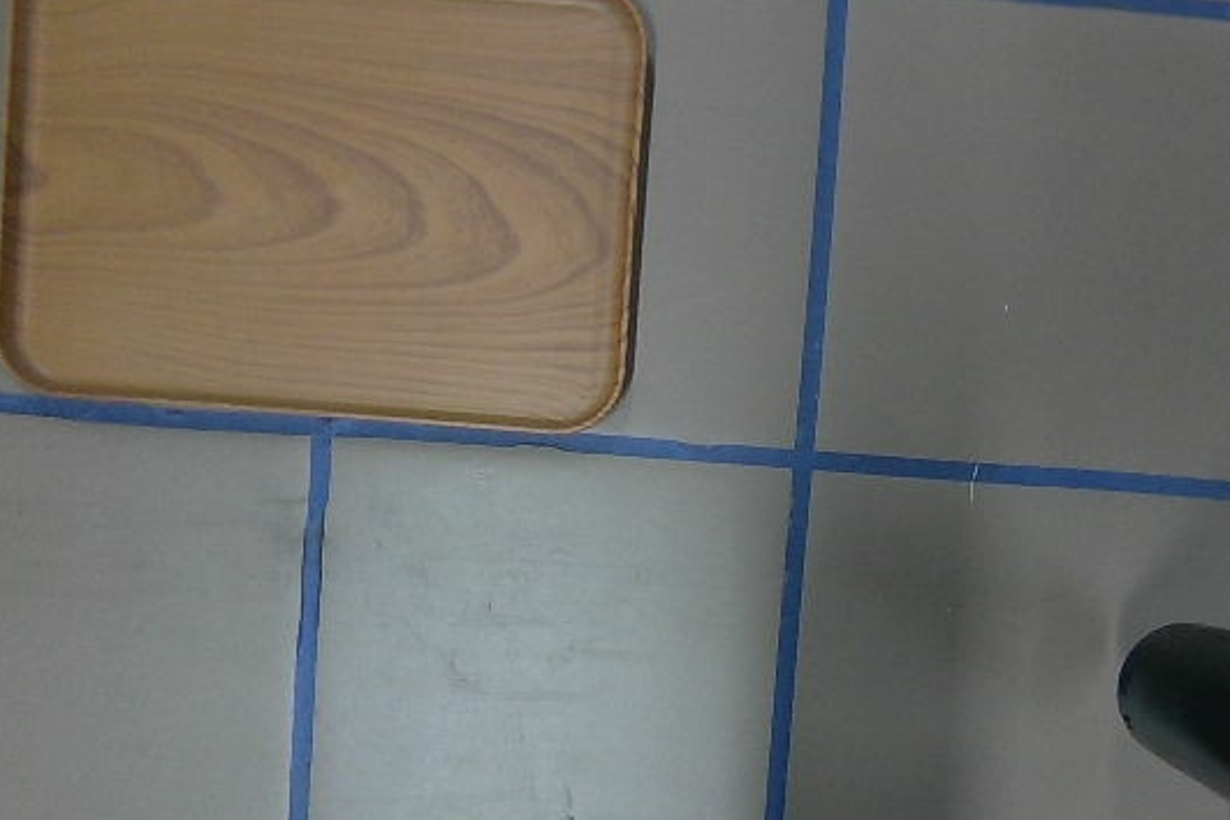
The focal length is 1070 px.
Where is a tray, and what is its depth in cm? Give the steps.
Pixel: (313, 184)
Edges: (8, 162), (637, 207)
Size in the image = √((637 - 8)² + (207 - 162)²) = 631 px
Real size ≈ 30.9 cm
Depth = focal length × real size / size in the image = 1070 × 30.9 / 631 = 52.4 cm
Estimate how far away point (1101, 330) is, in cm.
54.0
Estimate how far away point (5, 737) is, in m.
0.54
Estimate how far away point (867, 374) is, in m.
0.54
